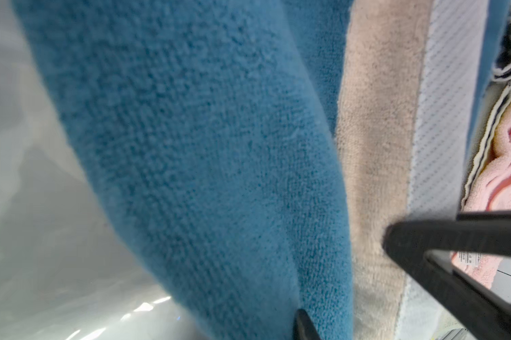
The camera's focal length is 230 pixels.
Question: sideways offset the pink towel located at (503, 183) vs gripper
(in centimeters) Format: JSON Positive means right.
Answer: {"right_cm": 30.9}

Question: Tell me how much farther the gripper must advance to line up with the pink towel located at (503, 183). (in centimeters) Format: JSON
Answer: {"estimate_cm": 19.6}

